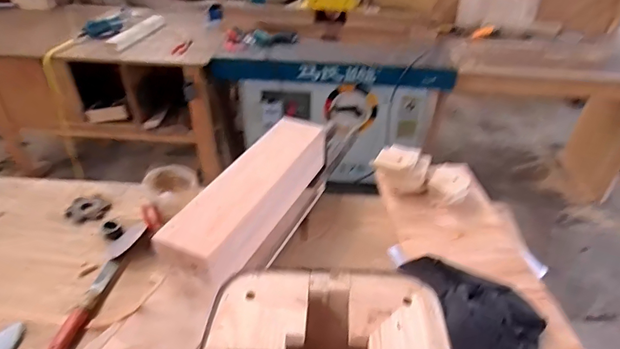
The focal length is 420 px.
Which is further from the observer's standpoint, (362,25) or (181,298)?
(362,25)

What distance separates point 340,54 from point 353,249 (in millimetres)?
1385

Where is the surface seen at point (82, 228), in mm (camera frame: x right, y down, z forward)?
(-548, 132, 1049)

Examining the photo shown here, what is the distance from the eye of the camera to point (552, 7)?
210.8 cm

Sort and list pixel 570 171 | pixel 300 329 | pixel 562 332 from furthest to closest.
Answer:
pixel 570 171 → pixel 562 332 → pixel 300 329

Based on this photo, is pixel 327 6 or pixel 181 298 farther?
pixel 327 6

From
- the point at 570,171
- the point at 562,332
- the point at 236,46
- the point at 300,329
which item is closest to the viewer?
the point at 300,329

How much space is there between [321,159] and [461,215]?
1.275ft

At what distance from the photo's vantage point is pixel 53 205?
1.083 meters

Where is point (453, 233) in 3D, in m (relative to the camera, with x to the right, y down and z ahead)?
(0.349, 0.143, 1.002)

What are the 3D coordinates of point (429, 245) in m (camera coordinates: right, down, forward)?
(0.283, 0.168, 0.977)

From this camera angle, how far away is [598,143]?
6.914 feet

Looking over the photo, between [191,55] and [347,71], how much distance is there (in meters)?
0.699

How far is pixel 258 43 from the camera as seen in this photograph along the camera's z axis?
6.313 ft

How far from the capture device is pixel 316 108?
1.976m

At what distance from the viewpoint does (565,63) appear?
1.935 m

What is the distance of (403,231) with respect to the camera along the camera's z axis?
1017 millimetres

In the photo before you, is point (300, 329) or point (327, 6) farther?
point (327, 6)

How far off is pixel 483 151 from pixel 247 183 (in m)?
2.108

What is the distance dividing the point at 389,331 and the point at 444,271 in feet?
1.669

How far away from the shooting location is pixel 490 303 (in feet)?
2.536

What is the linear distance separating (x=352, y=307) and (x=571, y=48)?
2087 millimetres

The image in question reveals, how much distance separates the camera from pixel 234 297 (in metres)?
0.447
